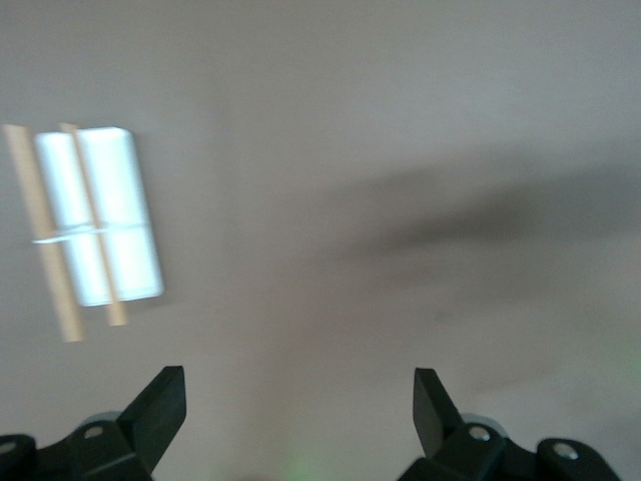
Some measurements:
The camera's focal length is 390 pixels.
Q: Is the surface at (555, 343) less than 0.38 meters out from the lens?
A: no
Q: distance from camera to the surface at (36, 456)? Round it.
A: 0.11 meters, roughly.
